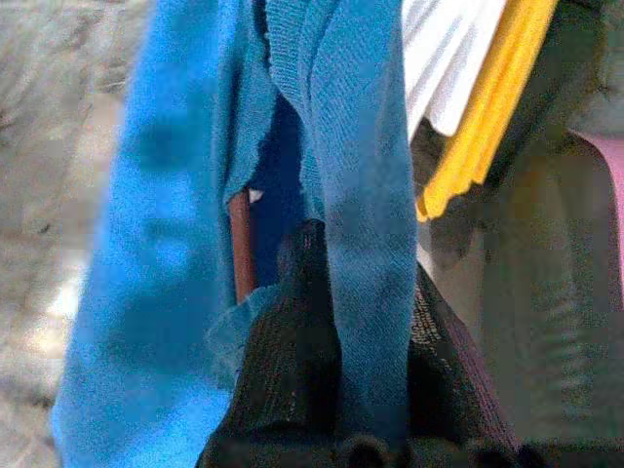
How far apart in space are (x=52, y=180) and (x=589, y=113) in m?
1.086

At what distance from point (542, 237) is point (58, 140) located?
109.4cm

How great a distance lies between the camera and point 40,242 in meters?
0.861

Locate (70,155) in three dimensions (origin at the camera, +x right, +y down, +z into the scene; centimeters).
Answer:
(-59.9, -18.2, 98.0)

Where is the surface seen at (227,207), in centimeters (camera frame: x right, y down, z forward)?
(-2.3, -0.6, 11.1)

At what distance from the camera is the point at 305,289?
6.7 cm

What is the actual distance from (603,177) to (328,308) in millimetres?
585

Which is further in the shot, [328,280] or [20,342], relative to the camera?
[20,342]

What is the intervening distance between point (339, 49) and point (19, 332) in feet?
3.074

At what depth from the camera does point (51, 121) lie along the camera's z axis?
1.035 meters

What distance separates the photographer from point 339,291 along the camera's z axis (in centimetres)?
6.2

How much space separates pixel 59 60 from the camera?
3.857 feet

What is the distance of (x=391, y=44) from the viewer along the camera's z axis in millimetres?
63

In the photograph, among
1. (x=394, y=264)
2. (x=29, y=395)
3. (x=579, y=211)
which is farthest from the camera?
(x=29, y=395)

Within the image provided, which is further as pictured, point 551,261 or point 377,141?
point 551,261

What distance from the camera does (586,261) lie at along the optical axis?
0.497 meters

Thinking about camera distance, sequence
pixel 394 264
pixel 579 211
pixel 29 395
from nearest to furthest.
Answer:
pixel 394 264, pixel 579 211, pixel 29 395

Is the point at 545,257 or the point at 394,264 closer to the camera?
the point at 394,264

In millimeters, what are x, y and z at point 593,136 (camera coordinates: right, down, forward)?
(401, -130, 558)

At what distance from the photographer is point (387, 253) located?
60 mm

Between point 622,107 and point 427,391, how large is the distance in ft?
2.208

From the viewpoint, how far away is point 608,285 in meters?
0.458
